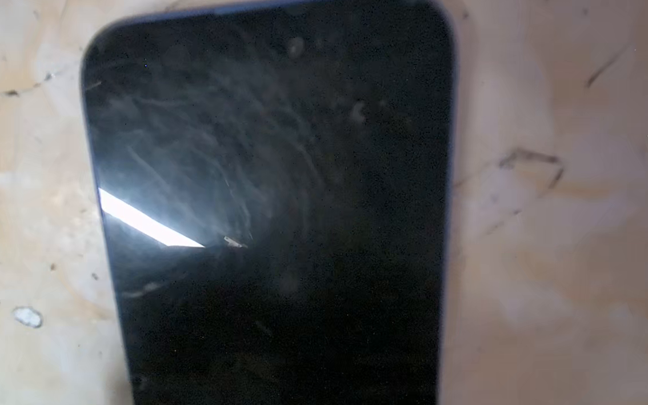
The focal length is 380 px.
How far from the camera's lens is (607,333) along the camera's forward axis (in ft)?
0.318

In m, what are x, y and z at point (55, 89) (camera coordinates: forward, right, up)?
(0.079, -0.060, 0.024)

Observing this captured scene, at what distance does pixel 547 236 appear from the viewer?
0.092 meters

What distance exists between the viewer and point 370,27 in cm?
7.3

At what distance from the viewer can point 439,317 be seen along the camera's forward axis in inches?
3.33

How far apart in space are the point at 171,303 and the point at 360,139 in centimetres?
5.2

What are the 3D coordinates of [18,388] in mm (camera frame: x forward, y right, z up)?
(89, -84, -48)

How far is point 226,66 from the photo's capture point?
0.237 feet

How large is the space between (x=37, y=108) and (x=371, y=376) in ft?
0.310

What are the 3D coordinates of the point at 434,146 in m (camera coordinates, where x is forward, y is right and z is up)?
(0.078, 0.019, 0.009)

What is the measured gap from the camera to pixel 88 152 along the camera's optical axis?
0.267 ft

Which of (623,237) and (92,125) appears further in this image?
(623,237)

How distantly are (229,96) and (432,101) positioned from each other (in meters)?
0.037

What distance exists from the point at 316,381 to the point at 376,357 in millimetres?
14

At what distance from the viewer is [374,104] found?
76 millimetres

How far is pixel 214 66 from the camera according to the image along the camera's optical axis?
7.2cm

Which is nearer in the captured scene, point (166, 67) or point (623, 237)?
point (166, 67)

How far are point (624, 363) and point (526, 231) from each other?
37 mm

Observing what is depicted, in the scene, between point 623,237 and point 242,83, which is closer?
point 242,83

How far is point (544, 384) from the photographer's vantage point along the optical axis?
0.322 feet
